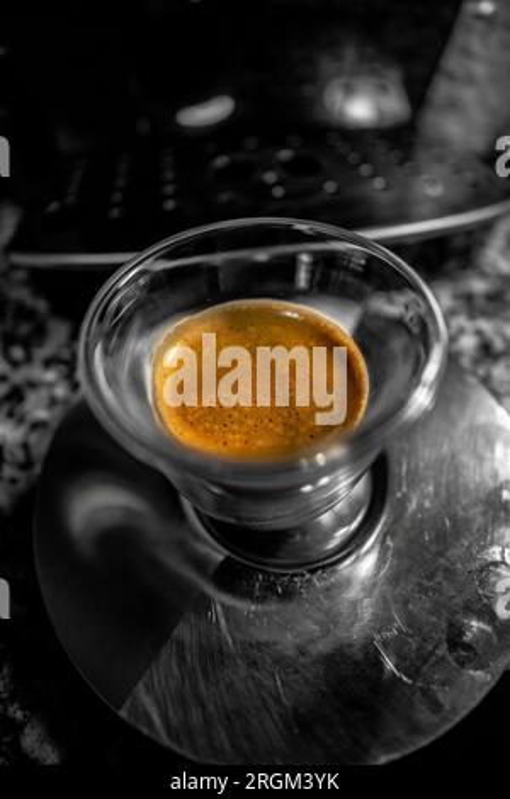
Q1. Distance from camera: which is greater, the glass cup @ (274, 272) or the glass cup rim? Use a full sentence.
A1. Ranking the glass cup @ (274, 272) and the glass cup rim by depth, the farther comes out as the glass cup.

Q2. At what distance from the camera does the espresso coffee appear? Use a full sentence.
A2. The z-distance from the camera to the espresso coffee is 9.7 in.

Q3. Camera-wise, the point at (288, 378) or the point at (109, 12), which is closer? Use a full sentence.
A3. For the point at (288, 378) versus the point at (109, 12), closer to the camera is the point at (288, 378).

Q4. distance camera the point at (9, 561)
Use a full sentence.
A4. The point at (9, 561) sits 9.3 in from the camera.

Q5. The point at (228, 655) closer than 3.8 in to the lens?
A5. no

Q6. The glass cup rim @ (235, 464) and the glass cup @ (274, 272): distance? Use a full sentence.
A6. distance from the glass cup rim @ (235, 464) to the glass cup @ (274, 272) is roughly 2.5 in

